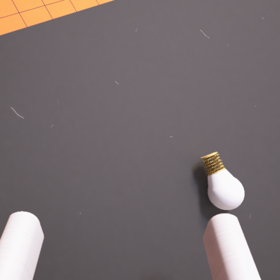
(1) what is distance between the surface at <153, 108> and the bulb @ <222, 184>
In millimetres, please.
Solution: roughly 66 millimetres
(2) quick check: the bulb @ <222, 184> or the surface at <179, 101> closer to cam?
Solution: the bulb @ <222, 184>
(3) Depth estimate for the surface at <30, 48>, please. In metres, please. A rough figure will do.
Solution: roughly 0.16 metres
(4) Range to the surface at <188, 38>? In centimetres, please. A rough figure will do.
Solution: roughly 20 centimetres
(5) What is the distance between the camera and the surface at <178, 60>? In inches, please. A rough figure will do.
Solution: roughly 8 inches
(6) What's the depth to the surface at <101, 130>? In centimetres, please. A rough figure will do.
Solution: roughly 16 centimetres
